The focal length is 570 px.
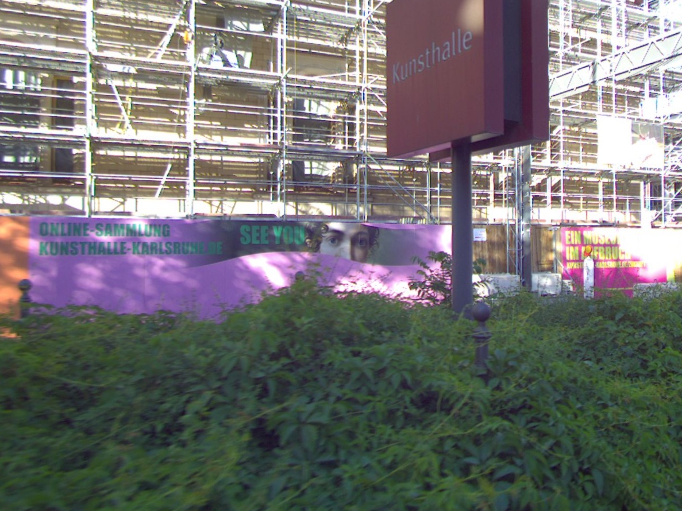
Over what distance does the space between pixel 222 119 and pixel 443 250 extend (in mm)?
8833

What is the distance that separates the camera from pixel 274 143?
16.2 m

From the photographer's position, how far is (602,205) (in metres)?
21.0

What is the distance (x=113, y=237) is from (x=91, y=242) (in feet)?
1.17

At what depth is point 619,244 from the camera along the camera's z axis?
15.6m

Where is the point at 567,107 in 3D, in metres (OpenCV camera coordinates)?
(8.23, -5.15, 19.91)

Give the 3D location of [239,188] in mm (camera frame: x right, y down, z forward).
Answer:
(-3215, -2083, 18565)

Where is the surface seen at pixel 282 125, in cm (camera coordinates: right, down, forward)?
(-191, -421, 1913)

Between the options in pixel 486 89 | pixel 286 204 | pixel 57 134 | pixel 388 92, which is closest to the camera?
pixel 486 89

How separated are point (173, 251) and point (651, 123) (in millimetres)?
18691

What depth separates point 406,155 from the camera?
5.21m

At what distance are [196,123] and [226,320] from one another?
879 centimetres

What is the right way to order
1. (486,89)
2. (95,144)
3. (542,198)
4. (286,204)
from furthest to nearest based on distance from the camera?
(542,198) → (286,204) → (95,144) → (486,89)

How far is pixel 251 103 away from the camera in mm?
18588

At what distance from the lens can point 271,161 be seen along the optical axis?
1938 cm

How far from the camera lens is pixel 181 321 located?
11.0 metres

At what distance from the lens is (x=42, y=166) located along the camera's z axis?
1677 cm

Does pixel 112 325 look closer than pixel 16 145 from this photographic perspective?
Yes

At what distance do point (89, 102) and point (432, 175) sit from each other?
11384 millimetres

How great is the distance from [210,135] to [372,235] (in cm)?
806

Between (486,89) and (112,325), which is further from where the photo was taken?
(112,325)

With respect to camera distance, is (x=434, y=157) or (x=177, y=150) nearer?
(x=434, y=157)

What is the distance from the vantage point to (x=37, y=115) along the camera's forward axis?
16.9m
